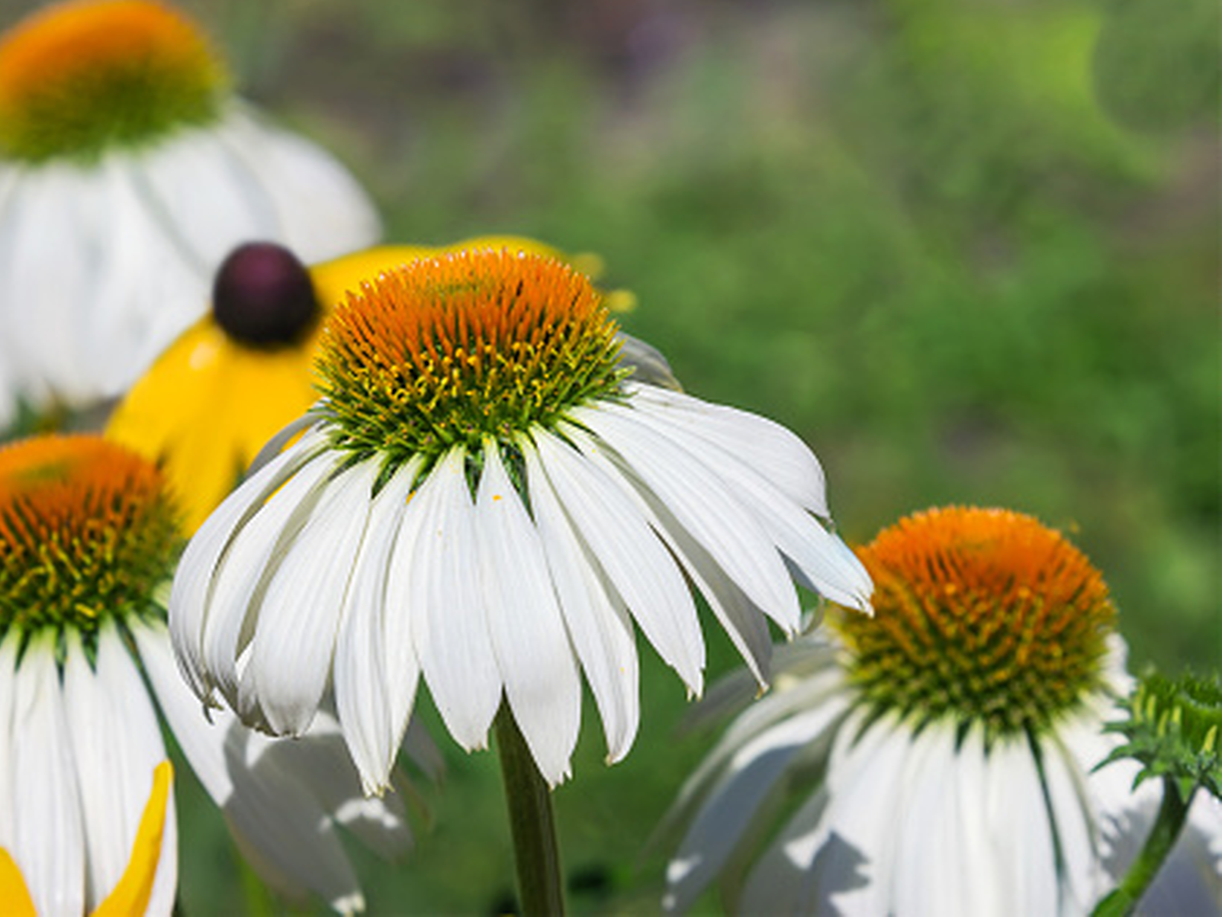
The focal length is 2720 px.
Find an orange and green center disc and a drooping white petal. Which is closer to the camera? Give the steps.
Orange and green center disc: at (462, 352), depth ≈ 30.2 cm
Drooping white petal: at (526, 622), depth ≈ 27.3 cm
Comparison: 27.3 < 30.2
Closer: drooping white petal
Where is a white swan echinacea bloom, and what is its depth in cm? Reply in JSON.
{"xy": [497, 523], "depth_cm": 28.3}
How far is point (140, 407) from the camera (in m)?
0.409
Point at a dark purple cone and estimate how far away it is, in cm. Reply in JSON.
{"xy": [262, 294], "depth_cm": 40.7}
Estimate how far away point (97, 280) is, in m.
0.489
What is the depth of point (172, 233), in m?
0.495
